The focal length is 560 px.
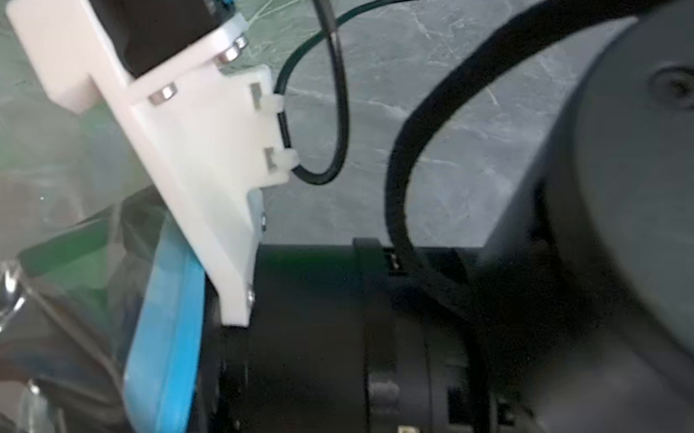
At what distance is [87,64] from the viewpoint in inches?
4.67

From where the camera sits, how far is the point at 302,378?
0.142 m

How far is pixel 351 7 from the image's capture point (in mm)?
390

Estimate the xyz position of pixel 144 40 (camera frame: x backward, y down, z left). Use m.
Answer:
(-0.119, -0.037, 0.045)

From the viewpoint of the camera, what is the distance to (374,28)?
0.392 m

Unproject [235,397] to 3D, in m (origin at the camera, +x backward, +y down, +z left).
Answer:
(-0.140, 0.041, 0.028)

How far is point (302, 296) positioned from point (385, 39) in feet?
0.915

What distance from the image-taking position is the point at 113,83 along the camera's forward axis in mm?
120

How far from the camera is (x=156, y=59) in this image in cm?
12.1

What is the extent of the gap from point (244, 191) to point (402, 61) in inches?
10.54

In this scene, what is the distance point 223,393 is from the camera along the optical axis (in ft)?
0.452

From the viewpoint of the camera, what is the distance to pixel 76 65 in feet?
0.390

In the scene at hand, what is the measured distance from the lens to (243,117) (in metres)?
0.139

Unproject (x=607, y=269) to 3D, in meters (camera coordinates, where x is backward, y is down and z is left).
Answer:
(-0.092, 0.006, -0.032)

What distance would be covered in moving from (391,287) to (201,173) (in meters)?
0.054
